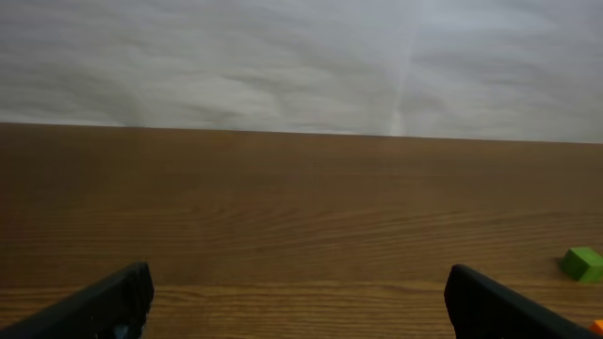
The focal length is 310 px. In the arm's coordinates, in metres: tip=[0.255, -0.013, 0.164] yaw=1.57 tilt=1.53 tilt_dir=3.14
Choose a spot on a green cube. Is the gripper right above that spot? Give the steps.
Green cube: pixel (582, 262)
Spot straight below the gripper: below the image
Offset right in the image ~ 0.323 m
Offset up in the image ~ 0.185 m
Image right, in the arm's axes = (cos(yaw), sin(yaw)) = (cos(1.57), sin(1.57)) = (0.001, 1.000)
Image up, in the arm's axes = (-sin(yaw), cos(yaw)) = (-1.000, 0.001)
Move = offset right * image right + offset up * image up = 0.323 * (0.001, 1.000) + 0.185 * (-1.000, 0.001) = (-0.185, 0.323) m
New position = tip + move = (0.255, -0.013) + (-0.185, 0.323) = (0.070, 0.310) m
Length of the move = sqrt((-0.185)**2 + 0.323**2) = 0.372 m
Lined up (within 0.02 m)? 0.372 >= 0.02, so no
